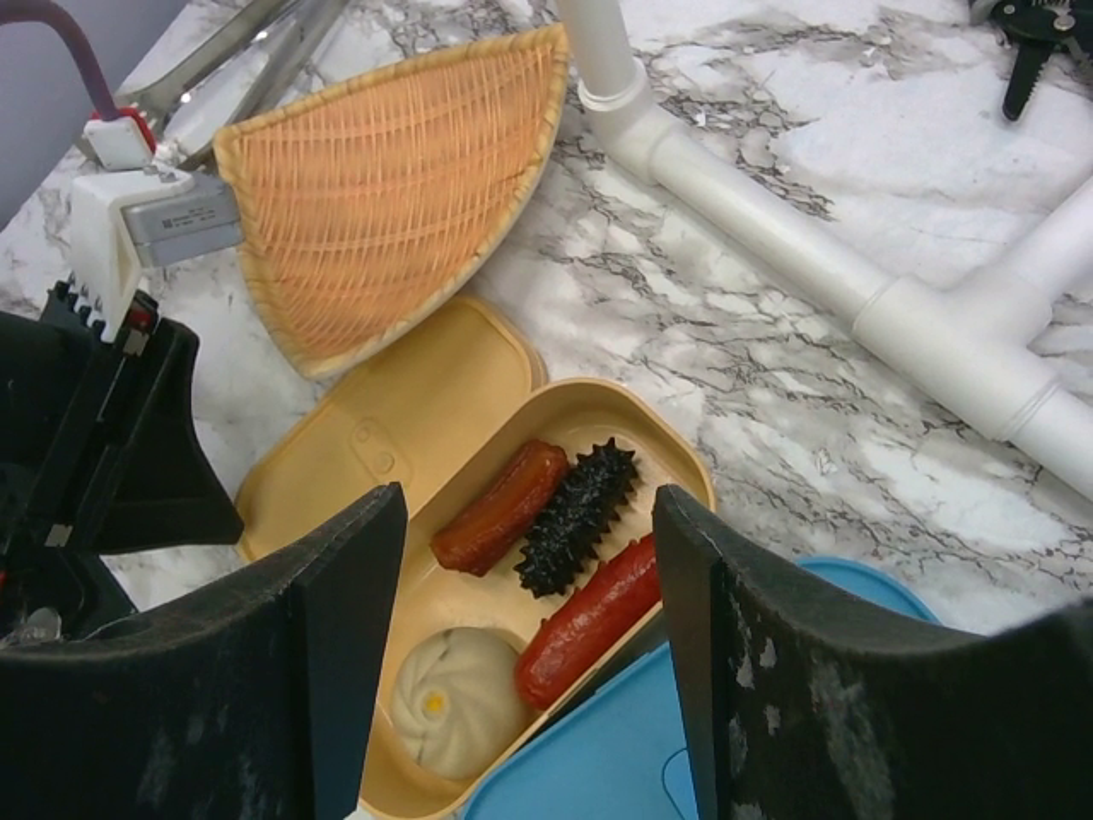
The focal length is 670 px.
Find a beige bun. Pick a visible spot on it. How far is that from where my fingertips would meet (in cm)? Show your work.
Where the fingertips would meet: at (525, 502), depth ≈ 14.9 cm
Beige bun: at (456, 694), depth ≈ 26.2 cm
Forward = object depth - fingertip depth = 26.2 - 14.9 = 11.3 cm
Right of the fingertips ≈ -3.1 cm
Down from the fingertips ≈ 9.0 cm
Distance = sqrt(forward^2 + right^2 + down^2) = sqrt(11.3^2 + (-3.1)^2 + 9.0^2) = 14.8 cm
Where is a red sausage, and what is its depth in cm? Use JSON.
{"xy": [590, 622], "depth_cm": 25.9}
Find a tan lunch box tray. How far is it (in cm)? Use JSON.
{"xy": [682, 451], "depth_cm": 26.3}
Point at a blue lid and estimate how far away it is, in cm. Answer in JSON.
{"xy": [649, 754], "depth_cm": 22.3}
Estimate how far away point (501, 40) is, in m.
0.368
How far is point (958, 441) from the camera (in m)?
0.266
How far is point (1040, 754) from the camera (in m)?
0.034
